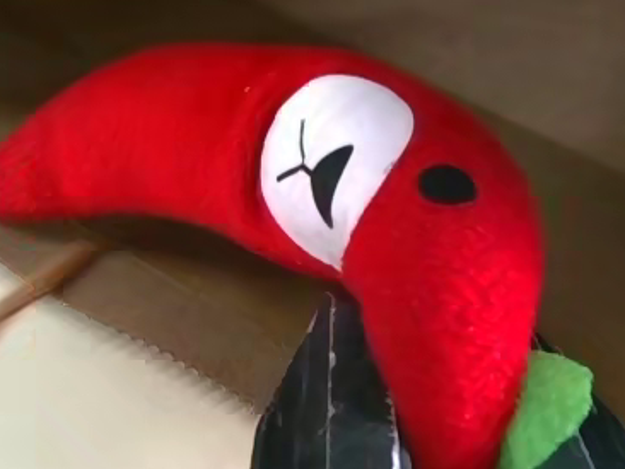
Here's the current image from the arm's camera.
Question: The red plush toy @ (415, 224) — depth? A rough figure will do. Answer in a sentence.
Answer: The range from the camera to the red plush toy @ (415, 224) is 7 centimetres.

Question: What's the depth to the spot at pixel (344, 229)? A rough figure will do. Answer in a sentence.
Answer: From where the picture was taken, the spot at pixel (344, 229) is about 9 centimetres away.

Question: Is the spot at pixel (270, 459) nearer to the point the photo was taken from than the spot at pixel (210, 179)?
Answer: Yes

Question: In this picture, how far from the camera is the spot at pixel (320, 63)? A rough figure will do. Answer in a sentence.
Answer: The camera depth at the spot at pixel (320, 63) is 10 centimetres.

